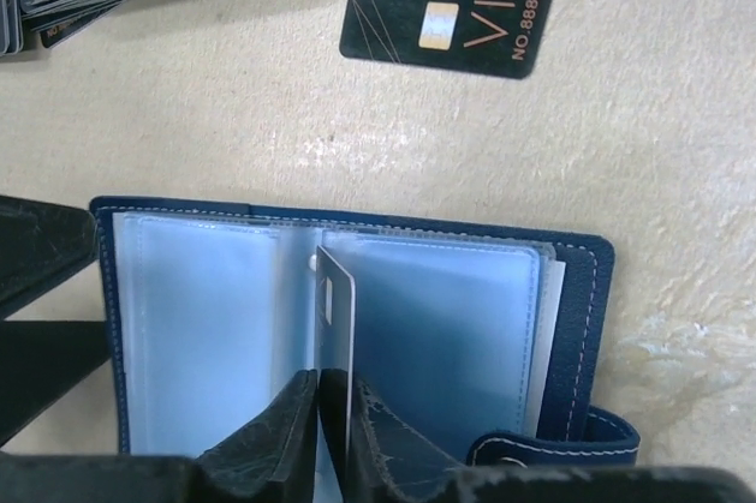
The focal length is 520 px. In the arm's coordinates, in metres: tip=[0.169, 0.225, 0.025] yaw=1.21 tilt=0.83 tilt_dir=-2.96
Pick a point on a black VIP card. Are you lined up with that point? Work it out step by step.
Black VIP card: pixel (471, 35)
Where the gripper would land if it went straight down: (354, 373)
Gap right in the picture ≈ 0.034 m
Gap up in the picture ≈ 0.093 m
Picture right, in the arm's axes = (cos(yaw), sin(yaw)) = (cos(1.21), sin(1.21)) = (0.353, 0.936)
Picture up, in the arm's axes = (-sin(yaw), cos(yaw)) = (-0.936, 0.353)
Move = gap right * picture right + gap up * picture up = 0.034 * (0.353, 0.936) + 0.093 * (-0.936, 0.353) = (-0.075, 0.065) m
Goal = tip + move = (0.169, 0.225) + (-0.075, 0.065) = (0.094, 0.290) m
Length of the move = sqrt((-0.075)^2 + 0.065^2) = 0.099 m
Lined up (within 0.02 m)? 0.099 >= 0.02, so no
